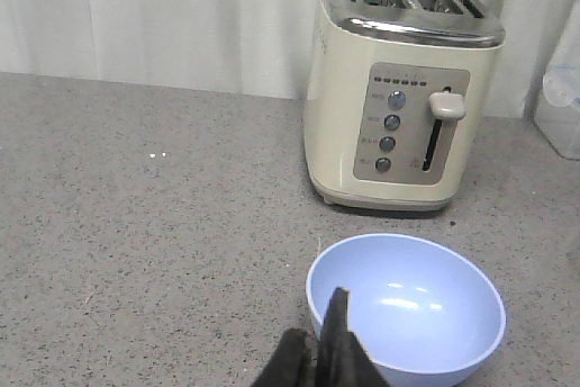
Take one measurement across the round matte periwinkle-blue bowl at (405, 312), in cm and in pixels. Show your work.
True size ≈ 13.5 cm
Opposite edges: (326, 250), (484, 363)
Size in pixels = √((484 − 326)² + (363 − 250)²) = 194 px
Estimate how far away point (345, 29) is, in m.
0.44
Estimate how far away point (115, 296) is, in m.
0.42
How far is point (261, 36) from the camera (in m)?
0.70
